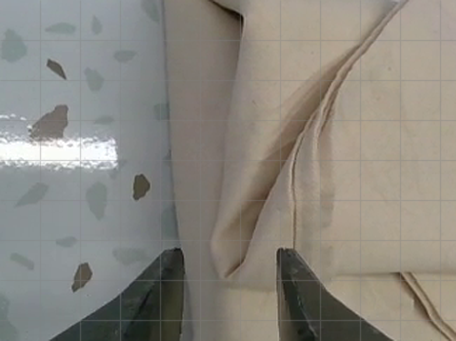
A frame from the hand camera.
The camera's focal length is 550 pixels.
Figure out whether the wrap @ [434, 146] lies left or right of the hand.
Right, no doubt.
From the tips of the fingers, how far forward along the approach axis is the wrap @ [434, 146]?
Looks like 0.100 metres.
